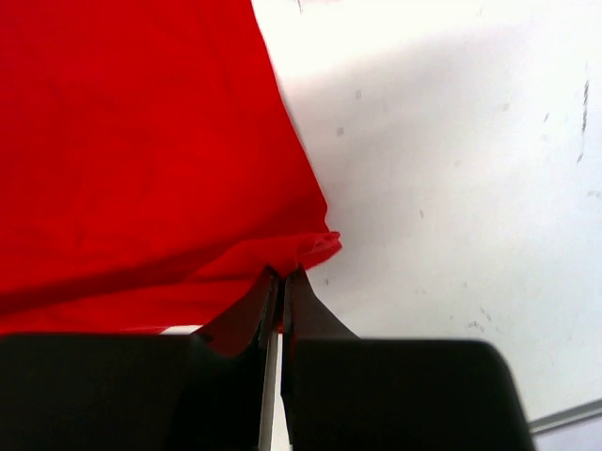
the spot at pixel (412, 350) distance from lens (cm) ... 3.3
depth of the spot at pixel (106, 49) (cm) ... 18.2
the spot at pixel (478, 99) depth estimate (cm) ... 20.5
the spot at pixel (15, 154) depth estimate (cm) ... 20.0
sensor-to-spot at pixel (87, 97) distance (cm) ... 19.1
the spot at pixel (399, 173) depth from viewpoint (cm) ... 22.0
distance between the spot at pixel (478, 99) and the spot at pixel (87, 97) (cm) ... 21.2
the spot at pixel (388, 271) camera range (cm) ... 24.8
